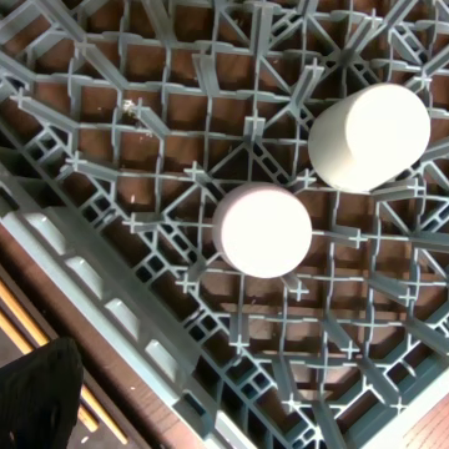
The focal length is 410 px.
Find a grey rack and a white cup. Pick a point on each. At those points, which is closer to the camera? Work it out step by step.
Grey rack: pixel (403, 44), depth ≈ 34.4 cm
White cup: pixel (369, 132), depth ≈ 25.8 cm
Depths: 25.8 < 34.4
Closer: white cup
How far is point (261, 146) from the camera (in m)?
0.341
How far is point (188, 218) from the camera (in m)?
0.343
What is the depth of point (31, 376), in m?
0.077
